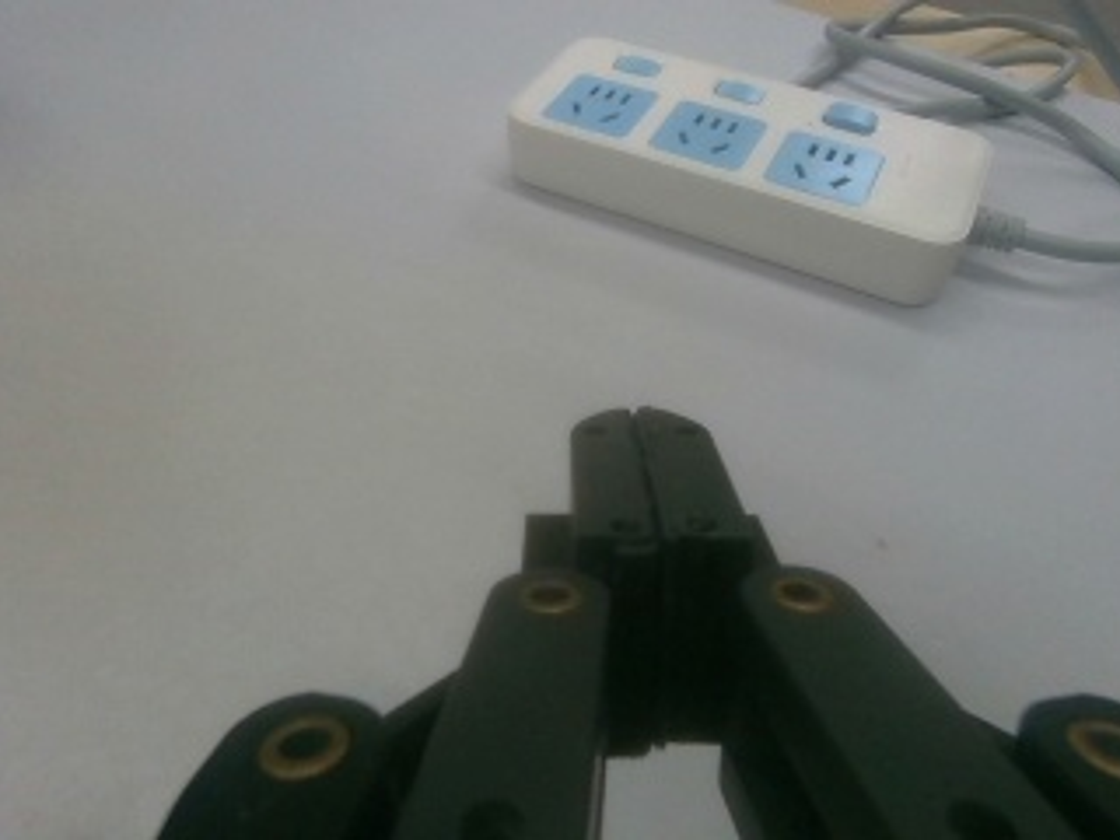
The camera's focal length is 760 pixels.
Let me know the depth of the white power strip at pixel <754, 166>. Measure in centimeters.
25.7 cm
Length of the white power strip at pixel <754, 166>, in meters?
0.160 m
